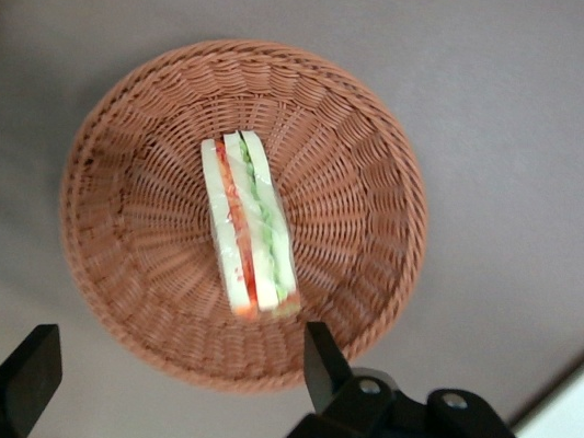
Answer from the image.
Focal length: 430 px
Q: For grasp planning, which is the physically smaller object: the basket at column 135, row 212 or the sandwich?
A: the sandwich
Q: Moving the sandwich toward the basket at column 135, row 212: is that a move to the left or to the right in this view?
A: left
